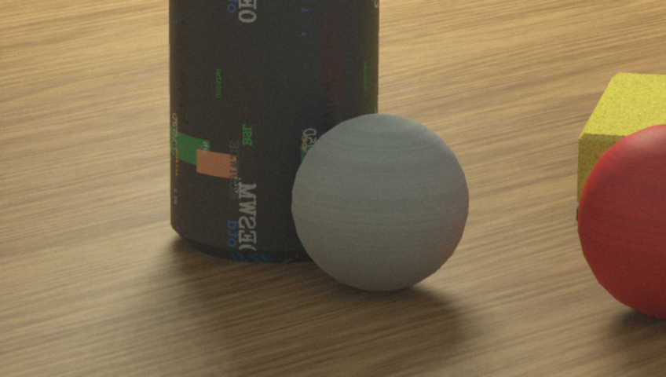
[request] From point (353, 87), how far is the ball at (380, 202)? Use centimeters. Reply in plain English.
[reply] Point (353, 87) and the ball at (380, 202) are 6.5 centimetres apart.
[request] Tell me the distance between the camera and the ball at (380, 202). Use centimeters. Reply in plain English.
[reply] The ball at (380, 202) sits 84.8 centimetres from the camera.
[request] How far does the camera sit from point (360, 60)? Use centimeters. Reply in plain English.
[reply] From the viewpoint of this photo, point (360, 60) is 90.2 centimetres away.
[request] Checking: how far is point (658, 286) from point (250, 91)? Use centimeters. Reply in plain English.
[reply] The 3D distance between point (658, 286) and point (250, 91) comes to 15.2 centimetres.
[request] In this image, is point (658, 286) over 100 centimetres away from the camera?
[reply] No
